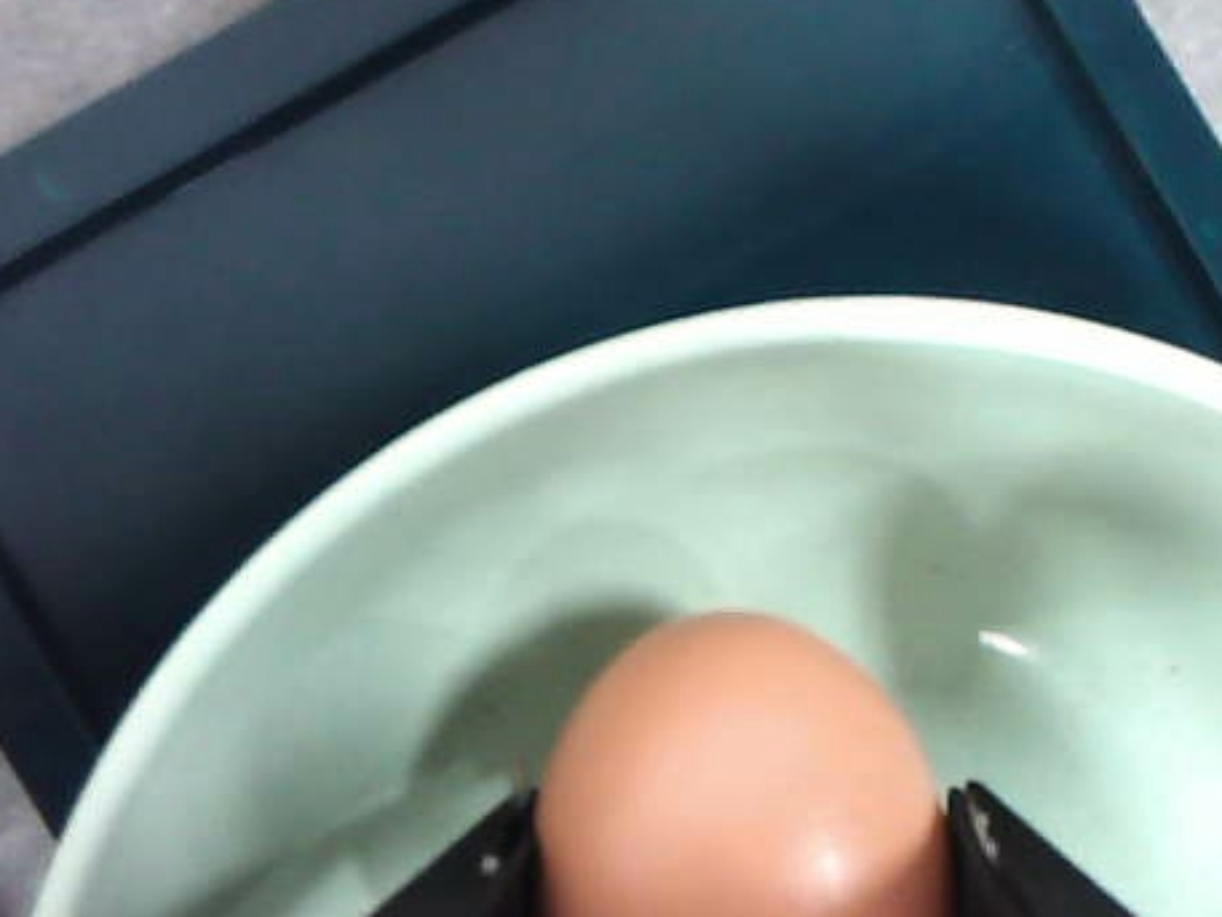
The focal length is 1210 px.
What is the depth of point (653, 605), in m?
0.145
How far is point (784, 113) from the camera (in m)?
0.151
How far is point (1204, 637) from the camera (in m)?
0.134
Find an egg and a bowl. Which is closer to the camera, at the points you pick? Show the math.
Egg: at (750, 883), depth ≈ 9.7 cm
Bowl: at (1153, 602), depth ≈ 13.6 cm
Comparison: 9.7 < 13.6
Answer: egg
